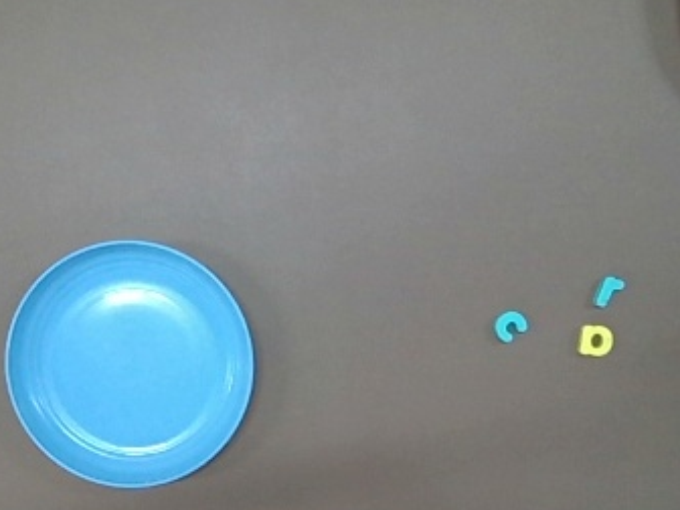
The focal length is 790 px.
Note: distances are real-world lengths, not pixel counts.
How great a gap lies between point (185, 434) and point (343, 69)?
1.045 feet

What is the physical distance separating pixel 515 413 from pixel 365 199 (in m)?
0.215

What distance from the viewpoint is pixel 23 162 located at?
0.622m

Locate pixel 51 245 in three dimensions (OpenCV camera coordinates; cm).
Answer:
(-23.5, -0.8, 62.3)

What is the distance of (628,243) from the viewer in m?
0.669

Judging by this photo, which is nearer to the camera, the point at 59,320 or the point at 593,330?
the point at 59,320

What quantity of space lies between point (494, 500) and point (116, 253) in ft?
1.218

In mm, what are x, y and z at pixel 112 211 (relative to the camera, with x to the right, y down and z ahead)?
(-185, -36, 628)

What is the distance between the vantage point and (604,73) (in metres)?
0.670

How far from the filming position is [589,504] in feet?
2.171

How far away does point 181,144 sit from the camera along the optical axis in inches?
25.02

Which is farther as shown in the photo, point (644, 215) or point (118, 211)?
point (644, 215)

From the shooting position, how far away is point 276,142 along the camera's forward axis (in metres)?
0.643

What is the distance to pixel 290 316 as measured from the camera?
2.102 feet

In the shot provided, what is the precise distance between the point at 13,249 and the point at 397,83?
33.8 cm

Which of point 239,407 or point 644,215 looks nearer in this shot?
point 239,407

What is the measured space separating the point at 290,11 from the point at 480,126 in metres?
0.177

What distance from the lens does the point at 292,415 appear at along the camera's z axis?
63.9 cm

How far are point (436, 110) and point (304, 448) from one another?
0.293m

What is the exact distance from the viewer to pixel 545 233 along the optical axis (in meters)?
0.663

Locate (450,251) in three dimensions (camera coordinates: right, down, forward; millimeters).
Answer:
(87, -1, 655)
